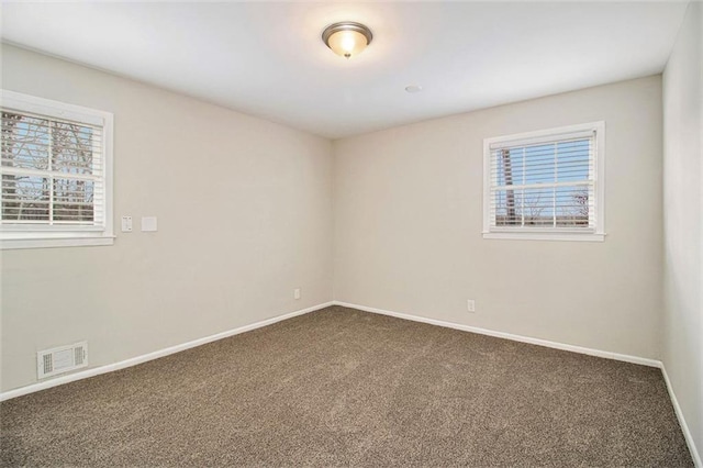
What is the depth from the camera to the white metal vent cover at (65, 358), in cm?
264.8
